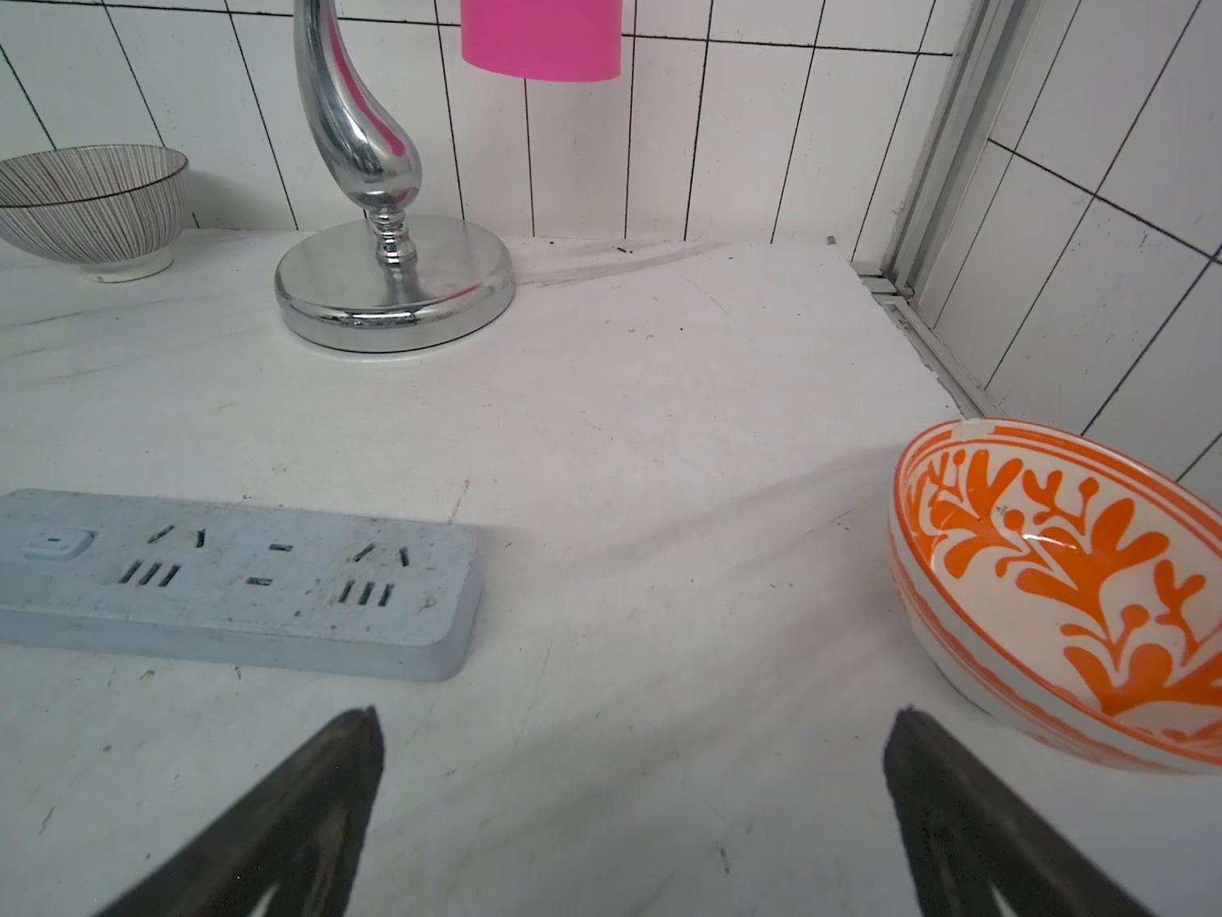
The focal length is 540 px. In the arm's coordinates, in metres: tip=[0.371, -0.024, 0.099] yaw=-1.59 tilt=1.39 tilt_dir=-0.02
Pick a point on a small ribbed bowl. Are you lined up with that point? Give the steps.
Small ribbed bowl: at (81, 205)
Going straight down, the gripper lands at: (625, 897)
Offset right in the image ≈ -0.325 m
Offset up in the image ≈ 0.275 m
Image right, in the arm's axes = (cos(yaw), sin(yaw)) = (cos(-1.59), sin(-1.59)) = (-0.019, -1.000)
Image up, in the arm's axes = (-sin(yaw), cos(yaw)) = (1.000, -0.019)
Move = offset right · image right + offset up · image up = -0.325 · (-0.019, -1.000) + 0.275 · (1.000, -0.019) = (0.281, 0.320) m
New position = tip + move = (0.371, -0.024) + (0.281, 0.320) = (0.652, 0.296) m
Length of the move = √(0.281² + 0.320²) = 0.426 m
Lined up (within 0.02 m)? 0.426 ≥ 0.02, so no
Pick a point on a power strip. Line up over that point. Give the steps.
Power strip: at (103, 573)
Going straight down, the gripper lands at: (625, 897)
Offset right in the image ≈ -0.177 m
Offset up in the image ≈ 0.070 m
Image right, in the arm's axes = (cos(yaw), sin(yaw)) = (cos(-1.59), sin(-1.59)) = (-0.019, -1.000)
Image up, in the arm's axes = (-sin(yaw), cos(yaw)) = (1.000, -0.019)
Move = offset right · image right + offset up · image up = -0.177 · (-0.019, -1.000) + 0.070 · (1.000, -0.019) = (0.073, 0.176) m
New position = tip + move = (0.371, -0.024) + (0.073, 0.176) = (0.444, 0.152) m
Length of the move = √(0.073² + 0.176²) = 0.191 m
Already lined up (within 0.02 m)? 0.191 ≥ 0.02, so no
